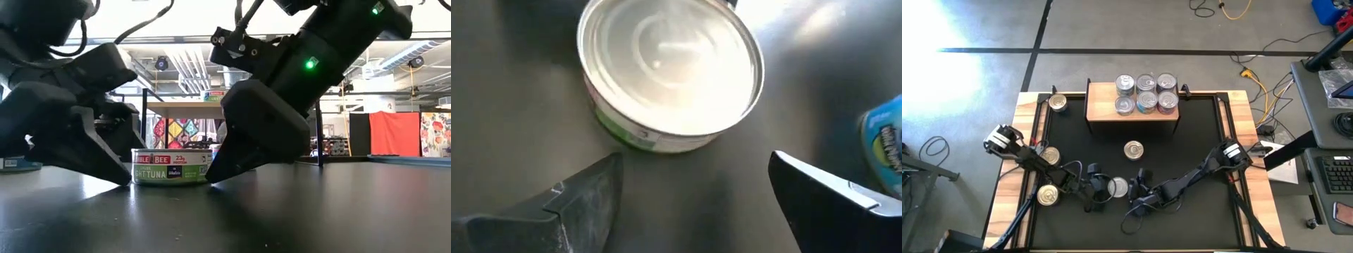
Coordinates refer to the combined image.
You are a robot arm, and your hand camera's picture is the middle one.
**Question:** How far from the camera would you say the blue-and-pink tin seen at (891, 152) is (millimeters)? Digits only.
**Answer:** 138

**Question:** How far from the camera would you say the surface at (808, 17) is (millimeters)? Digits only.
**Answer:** 203

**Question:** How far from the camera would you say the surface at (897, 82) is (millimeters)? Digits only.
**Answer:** 203

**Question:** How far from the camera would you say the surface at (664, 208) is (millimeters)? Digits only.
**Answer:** 110

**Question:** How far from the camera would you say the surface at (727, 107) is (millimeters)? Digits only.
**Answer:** 95

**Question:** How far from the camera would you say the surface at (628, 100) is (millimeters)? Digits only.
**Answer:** 86

